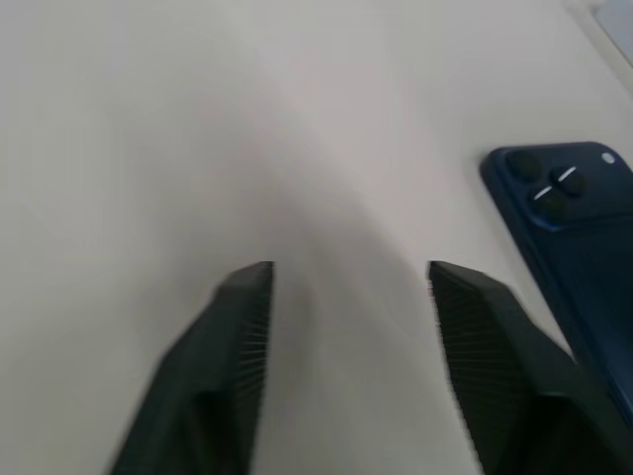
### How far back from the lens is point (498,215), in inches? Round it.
The camera is 6 in from point (498,215).

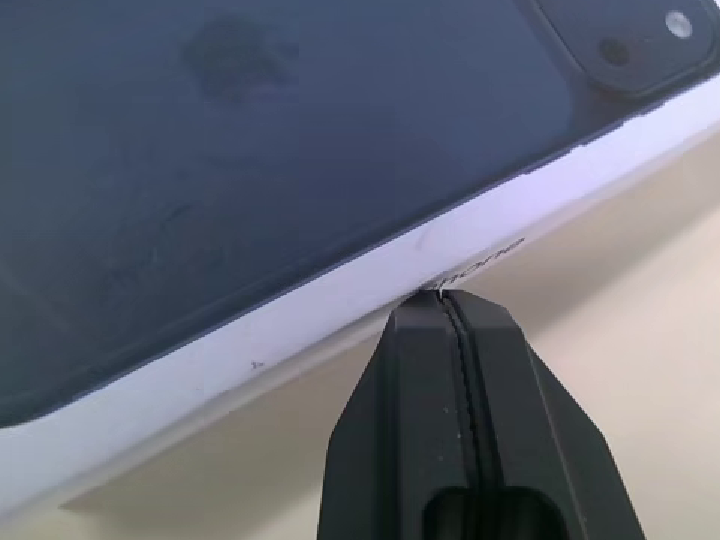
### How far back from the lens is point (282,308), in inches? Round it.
The camera is 3 in from point (282,308).

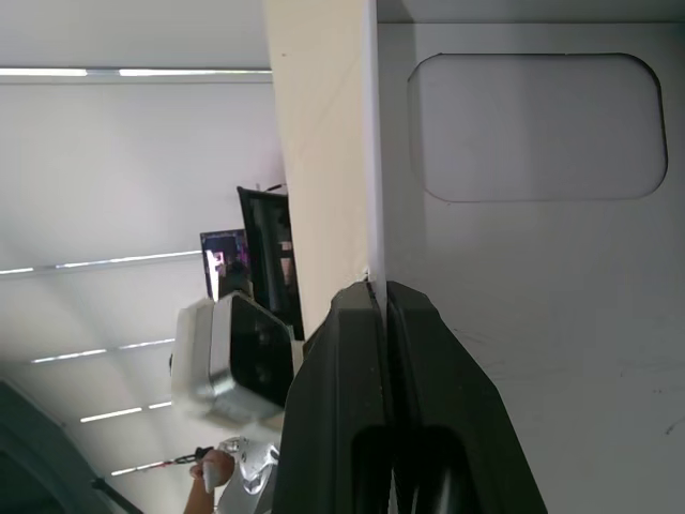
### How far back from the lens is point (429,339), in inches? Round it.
The camera is 3 in from point (429,339).

